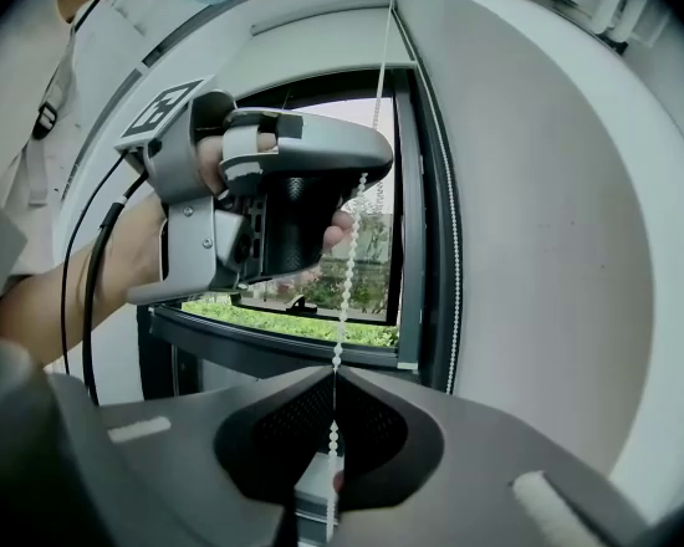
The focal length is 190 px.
In terms of distance from the camera, by what margin does the spot at (422, 213) exceed the spot at (316, 410)? I need it in centimetres. Round it.
Answer:
24 centimeters
Where along the depth axis is the spot at (443, 236), counting from the camera? I need it in centimetres. Round it.
Answer:
25 centimeters
Could you estimate how far the spot at (406, 255) is from the camera? I need it in centimetres. Round it.
Answer:
30 centimeters
Is the spot at (425, 317) less than 43 centimeters from the camera? True or false?
Answer:
true
Please determine how far apart the spot at (425, 317) and the spot at (406, 255) are. I need it in centimetres. Round it.
Answer:
11 centimeters
For this image, determine the depth of the spot at (475, 433). I need it in centimetres. Round it.
Answer:
3 centimeters
